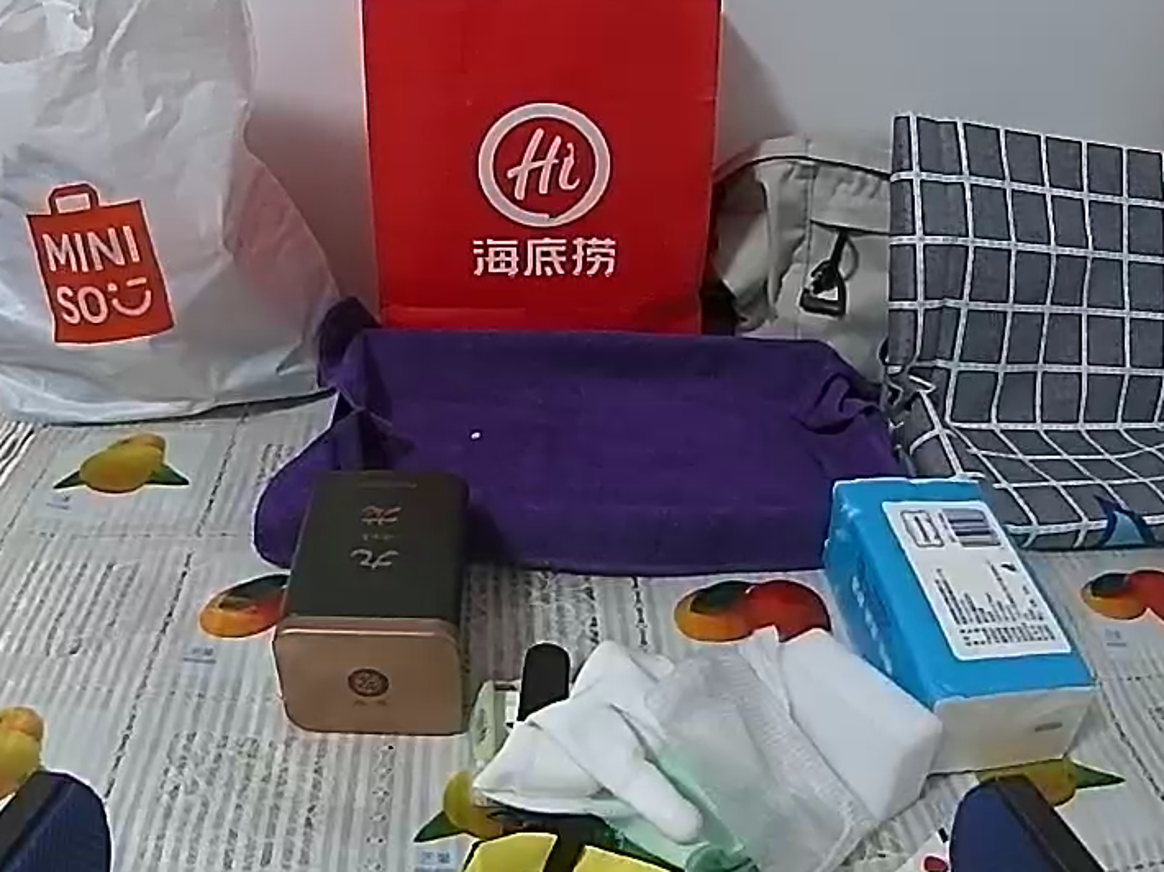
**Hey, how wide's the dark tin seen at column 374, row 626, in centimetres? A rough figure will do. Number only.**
8

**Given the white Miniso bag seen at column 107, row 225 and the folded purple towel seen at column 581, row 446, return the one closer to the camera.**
white Miniso bag

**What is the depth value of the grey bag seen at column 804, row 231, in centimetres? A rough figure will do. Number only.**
68

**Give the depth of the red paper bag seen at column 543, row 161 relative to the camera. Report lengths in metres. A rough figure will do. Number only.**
0.63

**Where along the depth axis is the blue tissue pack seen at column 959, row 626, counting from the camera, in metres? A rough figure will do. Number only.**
0.43

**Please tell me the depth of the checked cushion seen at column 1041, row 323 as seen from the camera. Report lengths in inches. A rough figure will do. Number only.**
25

